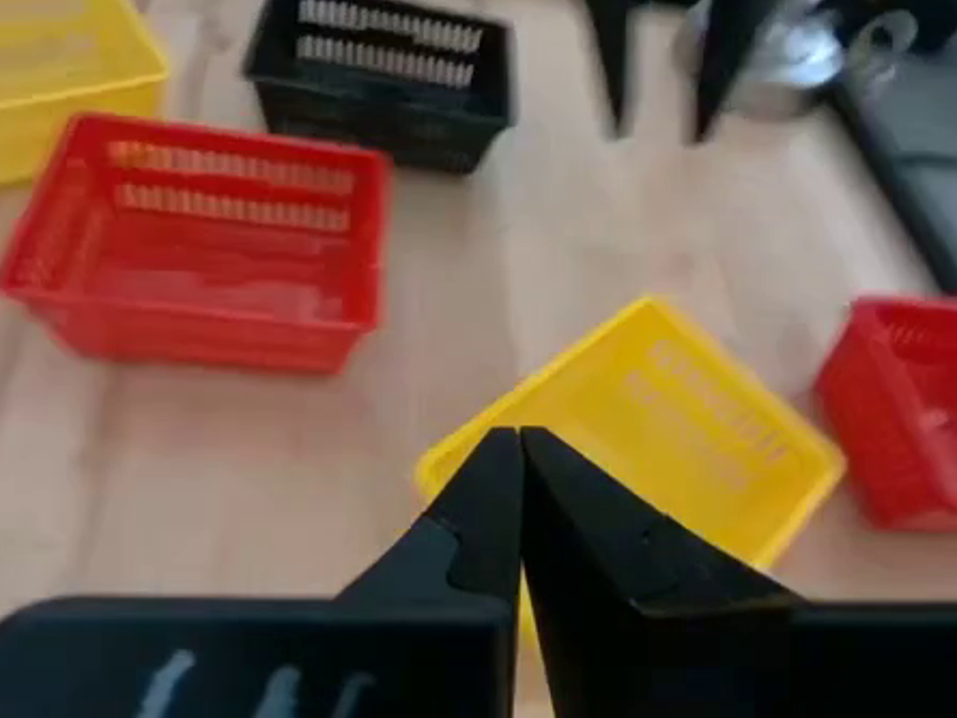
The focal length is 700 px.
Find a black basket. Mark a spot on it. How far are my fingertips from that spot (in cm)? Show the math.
Where the fingertips would meet: pixel (514, 458), depth ≈ 10.9 cm
Black basket: pixel (381, 74), depth ≈ 46.7 cm
Forward = object depth - fingertip depth = 46.7 - 10.9 = 35.8 cm
Right of the fingertips ≈ -5.4 cm
Down from the fingertips ≈ -19.6 cm
Total distance = √(forward² + right² + down²) = √(35.8² + (-5.4)² + (-19.6)²) = 41.2 cm
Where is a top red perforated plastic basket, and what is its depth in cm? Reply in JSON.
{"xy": [198, 241], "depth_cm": 36.7}
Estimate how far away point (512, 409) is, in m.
0.285
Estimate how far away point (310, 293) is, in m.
0.362
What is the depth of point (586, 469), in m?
0.087
